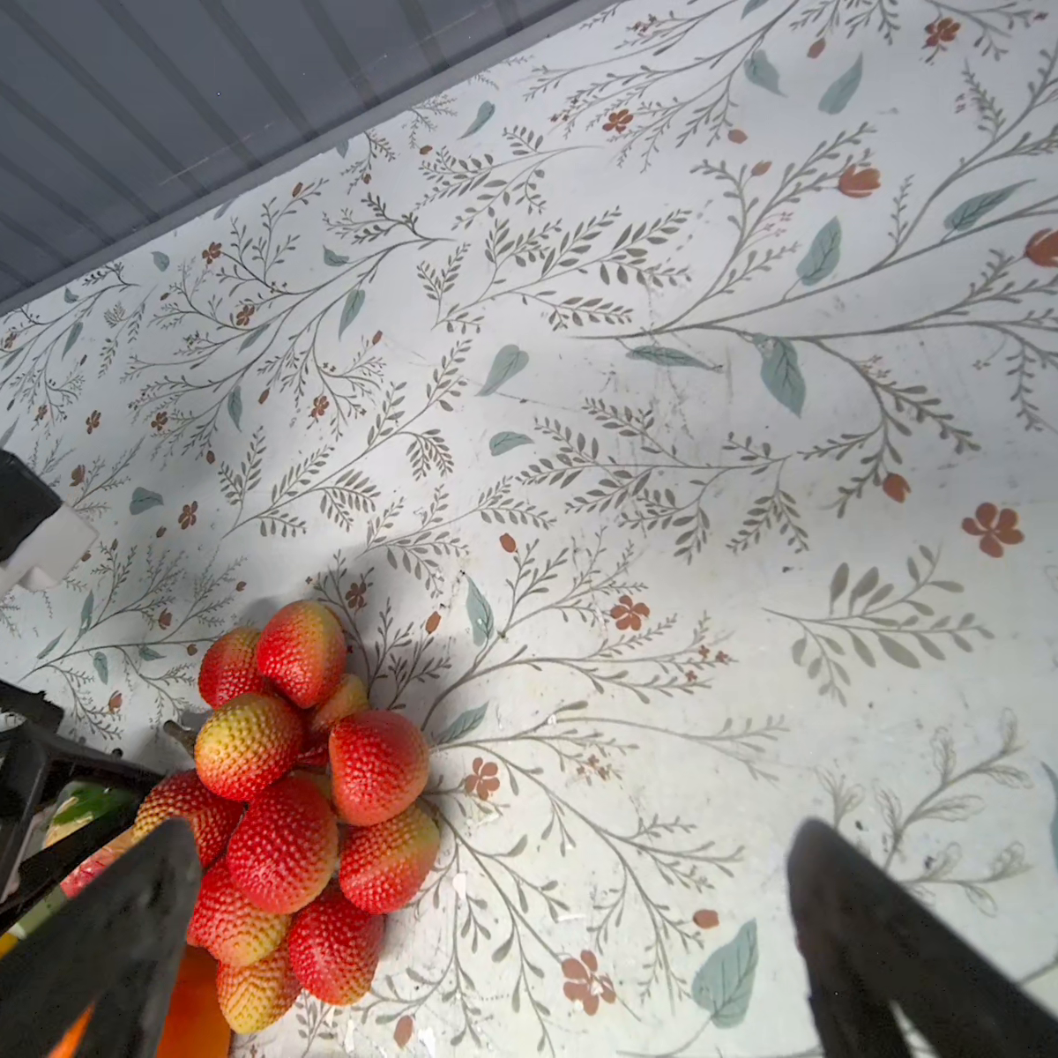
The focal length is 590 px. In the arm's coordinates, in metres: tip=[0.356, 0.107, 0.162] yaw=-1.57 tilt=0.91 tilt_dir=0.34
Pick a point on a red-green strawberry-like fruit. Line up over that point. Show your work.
Red-green strawberry-like fruit: pixel (252, 733)
Spot straight below the gripper: (650, 802)
Error right in the image ≈ -0.127 m
Error up in the image ≈ 0.023 m
Image right, in the arm's axes = (cos(yaw), sin(yaw)) = (cos(-1.57), sin(-1.57)) = (0.001, -1.000)
Image up, in the arm's axes = (-sin(yaw), cos(yaw)) = (1.000, 0.001)
Move = error right × image right + error up × image up = -0.127 × (0.001, -1.000) + 0.023 × (1.000, 0.001) = (0.023, 0.127) m
Goal = tip + move = (0.356, 0.107) + (0.023, 0.127) = (0.379, 0.234) m
Distance to move = √(0.023² + 0.127²) = 0.129 m
Lined up before the move (within 0.02 m)? 0.129 ≥ 0.02, so no
